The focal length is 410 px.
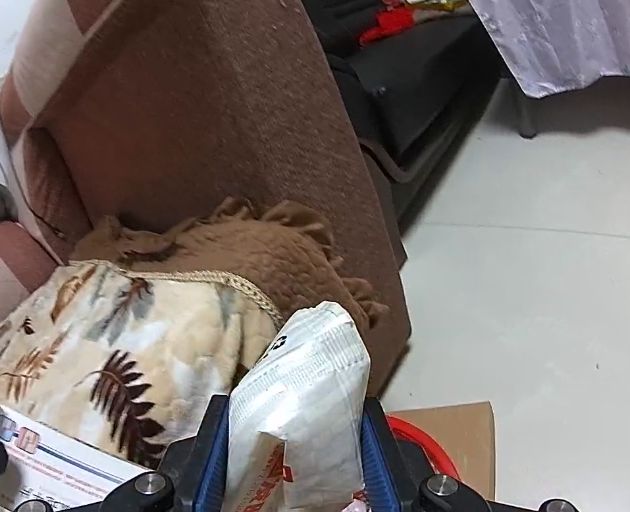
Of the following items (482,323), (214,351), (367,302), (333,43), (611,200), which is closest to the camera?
(214,351)

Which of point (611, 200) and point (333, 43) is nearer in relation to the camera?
point (611, 200)

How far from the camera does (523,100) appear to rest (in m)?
1.266

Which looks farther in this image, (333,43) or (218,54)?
(333,43)

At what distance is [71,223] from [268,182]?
2.317 ft

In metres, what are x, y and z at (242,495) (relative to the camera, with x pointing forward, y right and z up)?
(0.095, -0.019, -0.065)

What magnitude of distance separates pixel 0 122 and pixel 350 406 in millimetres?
1297

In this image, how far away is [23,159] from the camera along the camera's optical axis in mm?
788

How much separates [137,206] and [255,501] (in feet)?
2.311

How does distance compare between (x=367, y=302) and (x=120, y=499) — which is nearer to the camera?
(x=120, y=499)

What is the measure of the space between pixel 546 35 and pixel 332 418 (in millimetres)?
1432

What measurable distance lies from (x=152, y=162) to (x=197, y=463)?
1.963ft

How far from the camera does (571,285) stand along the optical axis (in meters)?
0.737

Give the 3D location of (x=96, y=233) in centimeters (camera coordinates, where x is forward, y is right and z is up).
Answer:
(81.7, -48.9, 6.2)

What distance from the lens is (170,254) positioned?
0.538 metres

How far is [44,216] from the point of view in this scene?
84.2 centimetres

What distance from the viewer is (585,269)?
754 millimetres

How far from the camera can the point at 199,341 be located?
0.368 metres

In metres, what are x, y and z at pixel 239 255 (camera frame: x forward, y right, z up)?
(0.439, -0.083, 0.002)

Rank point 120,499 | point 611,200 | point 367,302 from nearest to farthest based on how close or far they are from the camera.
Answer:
point 120,499 → point 367,302 → point 611,200

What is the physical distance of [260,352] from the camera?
38.9cm

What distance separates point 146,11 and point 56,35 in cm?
19.3

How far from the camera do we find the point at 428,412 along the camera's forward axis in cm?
51.2
